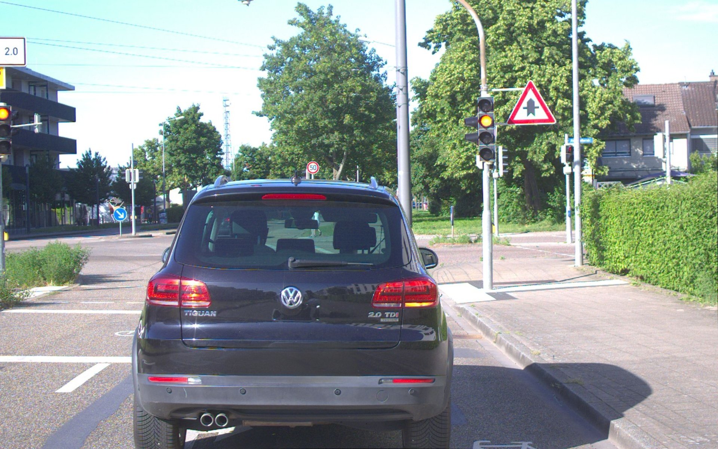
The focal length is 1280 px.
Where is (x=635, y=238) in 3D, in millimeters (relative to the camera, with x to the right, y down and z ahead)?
(4786, 312, 22010)

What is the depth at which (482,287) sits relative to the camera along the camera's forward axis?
75.2ft

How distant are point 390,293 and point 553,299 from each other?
514 inches

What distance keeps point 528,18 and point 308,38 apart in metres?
22.0

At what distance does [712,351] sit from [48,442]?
21.6 feet

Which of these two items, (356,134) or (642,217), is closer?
(642,217)

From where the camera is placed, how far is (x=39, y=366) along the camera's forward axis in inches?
475

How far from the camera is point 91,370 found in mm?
11780

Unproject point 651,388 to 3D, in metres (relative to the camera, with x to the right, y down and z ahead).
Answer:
(2.28, 1.30, 9.91)

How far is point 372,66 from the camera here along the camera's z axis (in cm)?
6977

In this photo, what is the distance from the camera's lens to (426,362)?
270 inches

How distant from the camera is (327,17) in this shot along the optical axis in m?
72.0

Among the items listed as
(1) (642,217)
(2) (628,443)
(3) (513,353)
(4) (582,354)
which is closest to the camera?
(2) (628,443)

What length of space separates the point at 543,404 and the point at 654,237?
36.1 ft

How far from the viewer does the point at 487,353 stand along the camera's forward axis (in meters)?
13.7

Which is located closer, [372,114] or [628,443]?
[628,443]

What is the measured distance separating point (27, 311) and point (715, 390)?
11.2 meters

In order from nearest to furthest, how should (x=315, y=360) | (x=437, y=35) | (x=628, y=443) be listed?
1. (x=315, y=360)
2. (x=628, y=443)
3. (x=437, y=35)

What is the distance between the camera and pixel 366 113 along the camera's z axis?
6897cm

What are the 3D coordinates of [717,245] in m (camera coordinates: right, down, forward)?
(4.74, 0.34, 16.82)

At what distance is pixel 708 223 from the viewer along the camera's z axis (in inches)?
672

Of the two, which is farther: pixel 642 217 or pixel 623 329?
pixel 642 217

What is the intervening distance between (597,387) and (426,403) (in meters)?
3.49
